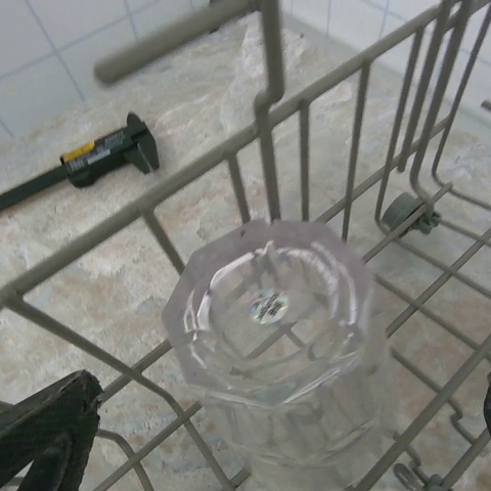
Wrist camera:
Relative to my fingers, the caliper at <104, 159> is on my left.
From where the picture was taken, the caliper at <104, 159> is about 0.325 m away.
